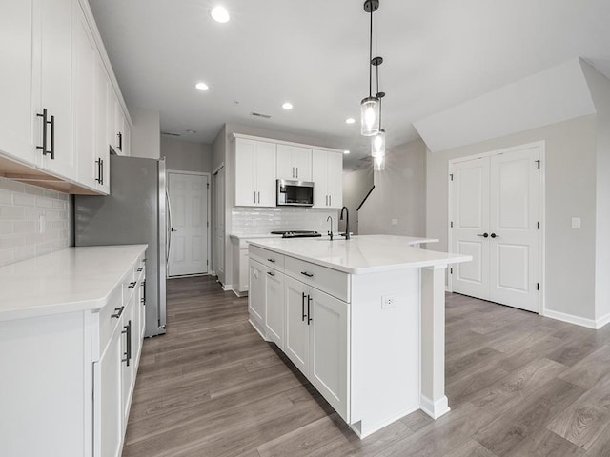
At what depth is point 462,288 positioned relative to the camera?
4.32m

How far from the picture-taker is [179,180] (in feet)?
18.2

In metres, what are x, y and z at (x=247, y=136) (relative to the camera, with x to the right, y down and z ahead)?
(-0.92, -1.47, 4.43)

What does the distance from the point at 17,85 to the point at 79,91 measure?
0.76 meters

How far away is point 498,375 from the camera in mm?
2066

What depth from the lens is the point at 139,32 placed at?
2371 mm

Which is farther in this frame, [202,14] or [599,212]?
[599,212]

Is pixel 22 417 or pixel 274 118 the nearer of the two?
pixel 22 417

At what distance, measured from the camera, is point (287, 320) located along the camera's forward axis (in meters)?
2.12

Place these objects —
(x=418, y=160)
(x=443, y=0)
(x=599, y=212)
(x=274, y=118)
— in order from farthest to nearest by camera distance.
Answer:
1. (x=418, y=160)
2. (x=274, y=118)
3. (x=599, y=212)
4. (x=443, y=0)

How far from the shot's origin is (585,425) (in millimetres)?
1569

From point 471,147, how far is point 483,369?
3236mm

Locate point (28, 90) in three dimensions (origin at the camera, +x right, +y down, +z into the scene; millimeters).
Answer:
(-1135, -565, 1132)

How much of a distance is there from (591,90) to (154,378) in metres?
4.84

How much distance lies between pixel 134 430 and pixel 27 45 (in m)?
1.91

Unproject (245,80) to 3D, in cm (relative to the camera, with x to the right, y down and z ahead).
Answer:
(-69, -171, 319)

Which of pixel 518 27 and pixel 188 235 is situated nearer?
pixel 518 27

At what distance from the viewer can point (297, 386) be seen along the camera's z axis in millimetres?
1929

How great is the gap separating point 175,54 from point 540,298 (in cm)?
495

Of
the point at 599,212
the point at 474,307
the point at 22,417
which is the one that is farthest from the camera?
the point at 474,307

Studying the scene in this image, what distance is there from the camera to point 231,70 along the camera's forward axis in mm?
2977

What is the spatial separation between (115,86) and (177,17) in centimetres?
103

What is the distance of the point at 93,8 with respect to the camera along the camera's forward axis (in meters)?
2.08
